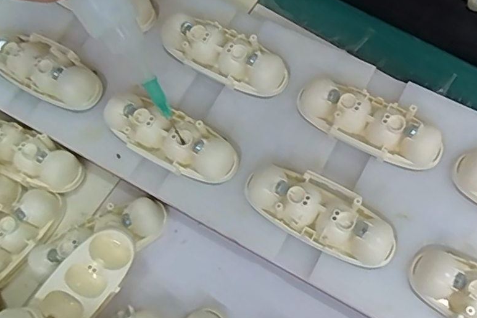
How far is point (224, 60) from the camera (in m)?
0.20
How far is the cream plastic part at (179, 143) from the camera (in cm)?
20.1
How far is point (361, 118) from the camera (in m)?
0.19
